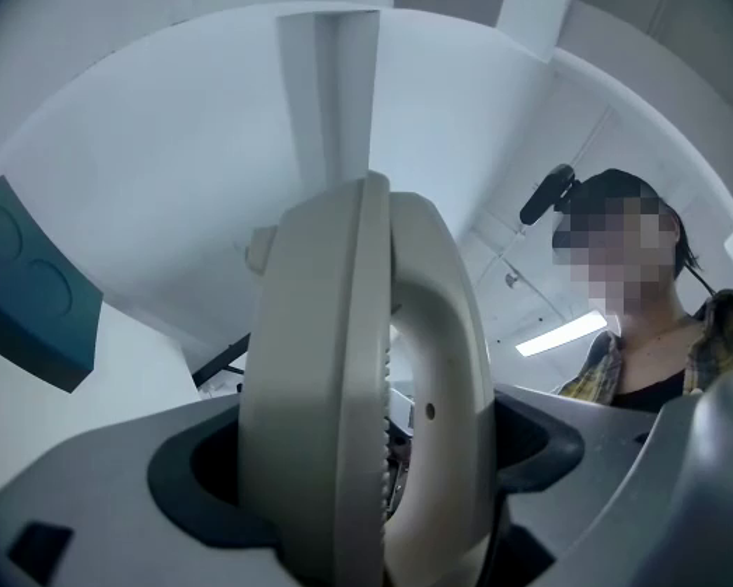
is the spot at pixel column 524, row 378 closer than 450 centimetres to the camera yes
is the spot at pixel column 365, row 290 closer than 3 centimetres to the camera no
is the spot at pixel column 293, row 392 closer than 9 centimetres to the camera yes
